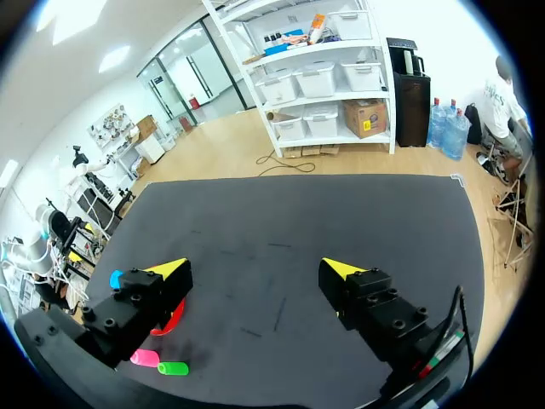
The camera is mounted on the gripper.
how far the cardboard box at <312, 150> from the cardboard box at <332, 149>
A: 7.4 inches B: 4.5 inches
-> A
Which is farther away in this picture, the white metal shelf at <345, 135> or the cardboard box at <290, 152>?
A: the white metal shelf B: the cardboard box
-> B
